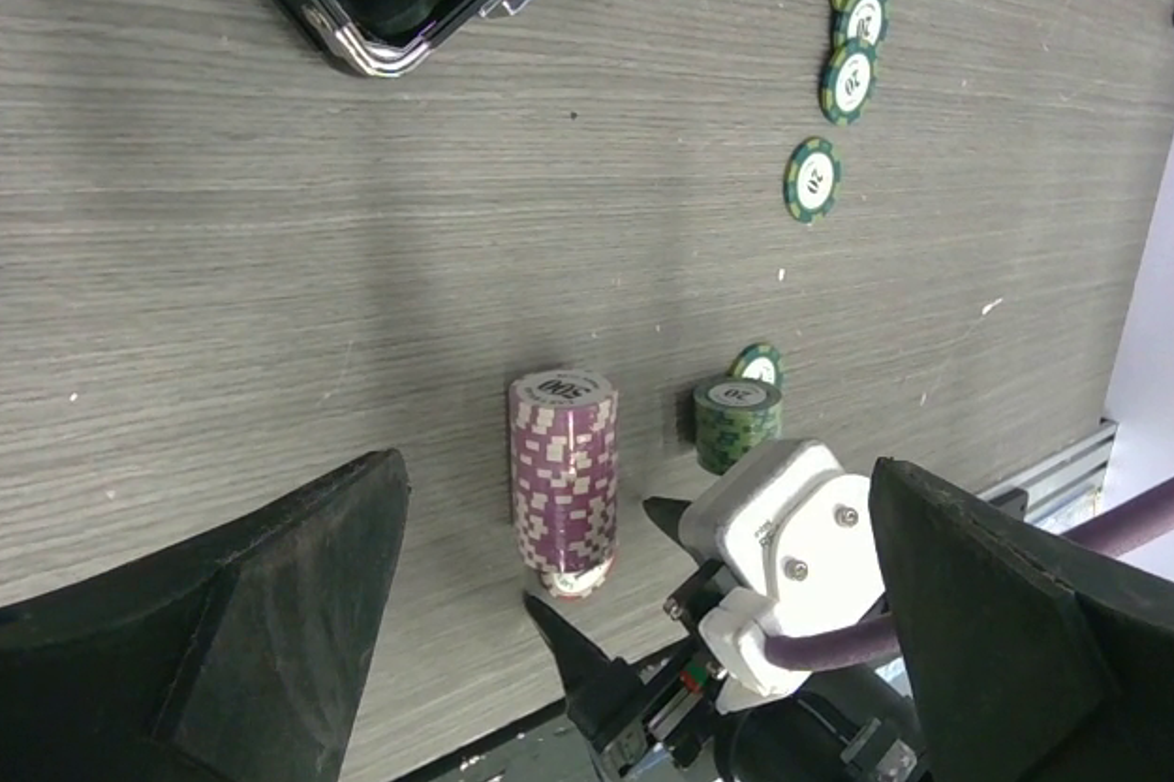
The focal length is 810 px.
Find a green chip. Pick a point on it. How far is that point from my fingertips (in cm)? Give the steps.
Where the fingertips would meet: at (632, 469), depth ≈ 14.9 cm
Green chip: at (812, 177), depth ≈ 38.8 cm
Forward = object depth - fingertip depth = 38.8 - 14.9 = 23.9 cm
Right of the fingertips ≈ 8.1 cm
Down from the fingertips ≈ -11.0 cm
Total distance = √(forward² + right² + down²) = √(23.9² + 8.1² + (-11.0)²) = 27.5 cm
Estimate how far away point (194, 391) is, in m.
0.234
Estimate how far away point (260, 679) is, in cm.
9.3
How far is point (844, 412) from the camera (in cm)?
47.0
